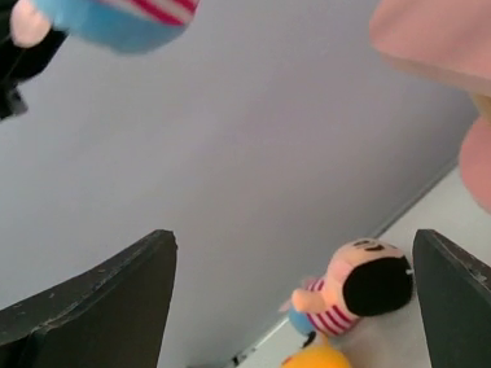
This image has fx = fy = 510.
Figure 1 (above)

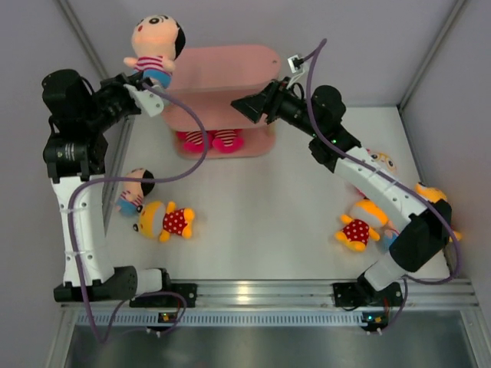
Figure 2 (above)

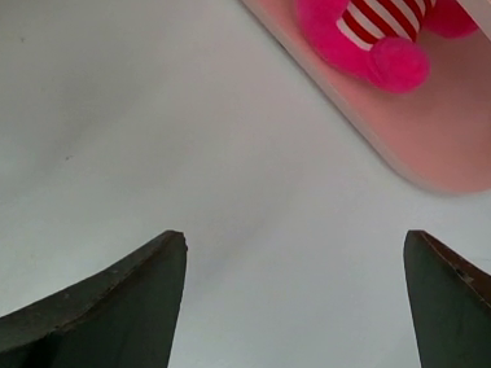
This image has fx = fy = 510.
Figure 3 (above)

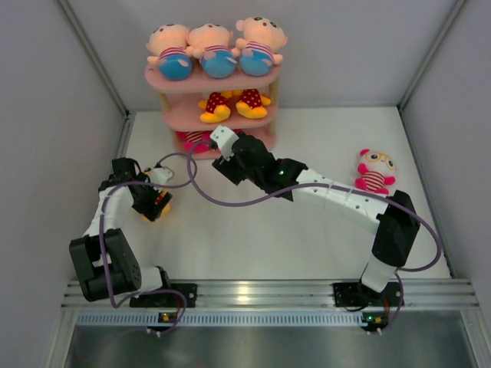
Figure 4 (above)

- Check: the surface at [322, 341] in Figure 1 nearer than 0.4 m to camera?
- No.
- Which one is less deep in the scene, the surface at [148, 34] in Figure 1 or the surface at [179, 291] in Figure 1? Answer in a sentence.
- Pretty sure it's the surface at [148, 34] in Figure 1.
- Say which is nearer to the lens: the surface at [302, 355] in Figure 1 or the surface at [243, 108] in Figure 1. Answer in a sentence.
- The surface at [302, 355] in Figure 1 is closest.
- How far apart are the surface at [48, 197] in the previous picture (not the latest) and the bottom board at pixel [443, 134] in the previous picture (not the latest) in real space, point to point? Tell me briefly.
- 0.294 m or so.
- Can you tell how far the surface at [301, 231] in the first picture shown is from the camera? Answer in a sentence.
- Its depth is about 0.805 m.
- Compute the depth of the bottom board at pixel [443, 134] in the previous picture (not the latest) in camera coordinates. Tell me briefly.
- 0.393 m.
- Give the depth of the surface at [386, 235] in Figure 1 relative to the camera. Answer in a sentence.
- It's roughly 0.744 m from the lens.
